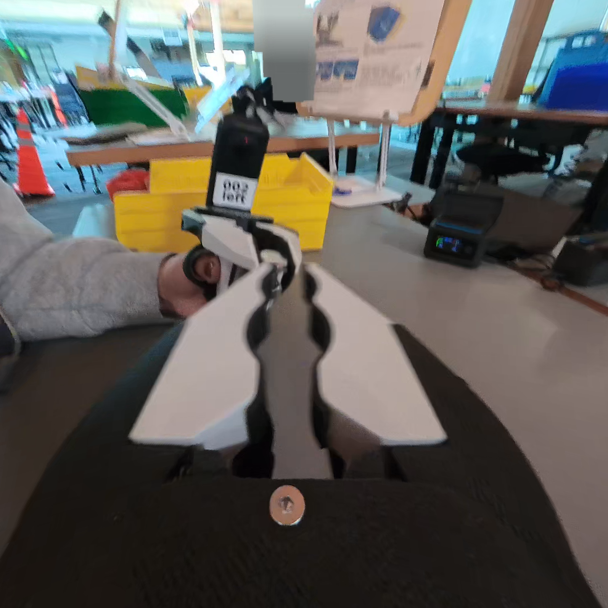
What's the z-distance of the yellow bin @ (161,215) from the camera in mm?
Close to 384mm.
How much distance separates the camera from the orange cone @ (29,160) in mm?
The camera is 2637mm from the orange cone @ (29,160).
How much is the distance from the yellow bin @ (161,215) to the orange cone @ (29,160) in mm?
Just about 3458mm.
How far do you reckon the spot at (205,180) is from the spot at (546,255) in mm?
My estimate is 563mm.
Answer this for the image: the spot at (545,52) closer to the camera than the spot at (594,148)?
No.
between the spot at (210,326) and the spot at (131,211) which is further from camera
It would be the spot at (131,211).
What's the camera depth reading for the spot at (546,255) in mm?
Roughly 463mm from the viewpoint.
